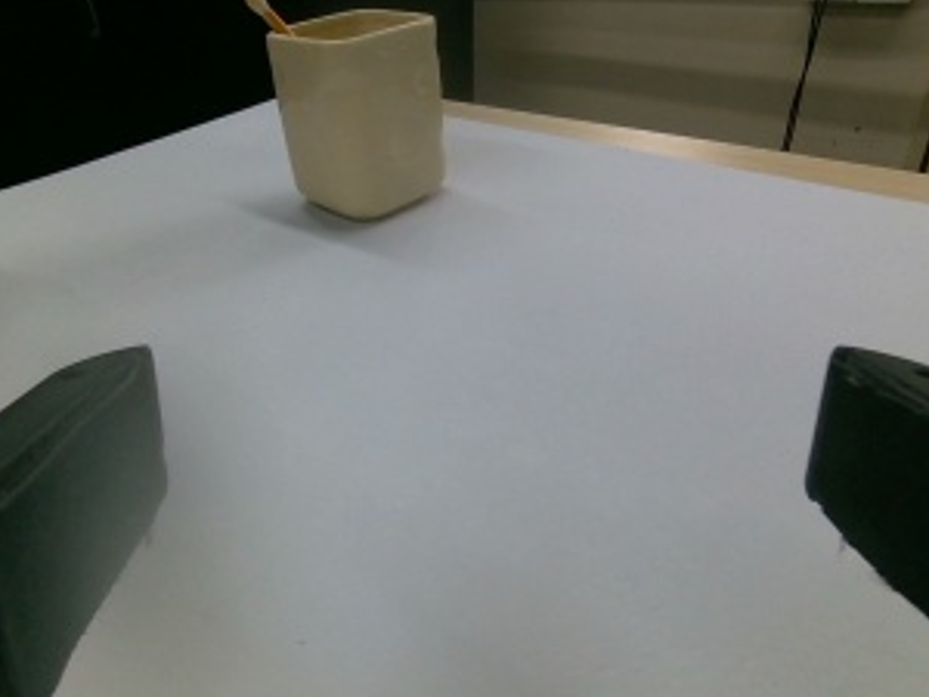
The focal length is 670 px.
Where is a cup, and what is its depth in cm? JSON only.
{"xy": [357, 85], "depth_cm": 37.2}
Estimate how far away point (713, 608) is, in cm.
18.6
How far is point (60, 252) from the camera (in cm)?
43.2
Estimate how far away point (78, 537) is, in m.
0.071
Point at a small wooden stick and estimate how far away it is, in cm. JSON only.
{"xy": [258, 4], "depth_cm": 39.3}
